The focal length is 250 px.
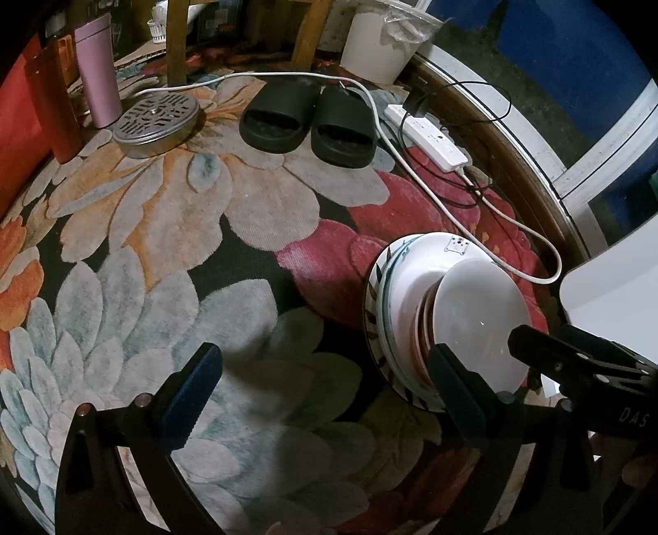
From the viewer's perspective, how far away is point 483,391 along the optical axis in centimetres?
7.1

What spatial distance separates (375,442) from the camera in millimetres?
200

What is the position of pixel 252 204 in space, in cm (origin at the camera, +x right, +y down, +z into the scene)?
(-8.5, -7.8, 26.9)

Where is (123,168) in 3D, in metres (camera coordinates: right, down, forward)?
(-0.279, -0.144, 0.239)

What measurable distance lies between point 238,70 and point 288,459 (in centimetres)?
66.2

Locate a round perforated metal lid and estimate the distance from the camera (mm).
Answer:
(158, 119), 241 mm

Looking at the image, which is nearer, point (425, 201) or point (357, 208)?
point (357, 208)

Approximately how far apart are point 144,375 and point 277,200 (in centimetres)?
23.4

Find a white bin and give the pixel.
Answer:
[382,45]

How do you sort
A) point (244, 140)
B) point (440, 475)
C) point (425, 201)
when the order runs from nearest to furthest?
point (440, 475), point (244, 140), point (425, 201)

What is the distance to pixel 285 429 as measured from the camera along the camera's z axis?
189 millimetres

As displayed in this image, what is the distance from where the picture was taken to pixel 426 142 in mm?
392

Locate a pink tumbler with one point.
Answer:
(98, 70)

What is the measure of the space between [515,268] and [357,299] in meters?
0.332

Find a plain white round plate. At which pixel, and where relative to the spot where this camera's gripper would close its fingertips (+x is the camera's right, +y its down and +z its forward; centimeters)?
(480, 317), offset (13.2, 0.2, 5.8)

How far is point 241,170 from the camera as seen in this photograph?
28.4 centimetres

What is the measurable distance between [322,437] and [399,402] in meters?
0.084

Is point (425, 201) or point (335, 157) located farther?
point (425, 201)

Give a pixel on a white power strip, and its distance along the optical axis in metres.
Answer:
[428,136], 0.398 metres

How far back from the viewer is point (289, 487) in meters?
0.164

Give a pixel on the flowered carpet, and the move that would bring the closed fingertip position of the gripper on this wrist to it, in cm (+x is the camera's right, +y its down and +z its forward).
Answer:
(172, 255), offset (-15.6, -5.3, 9.0)

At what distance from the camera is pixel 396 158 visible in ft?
1.238

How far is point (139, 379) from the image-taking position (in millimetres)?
167
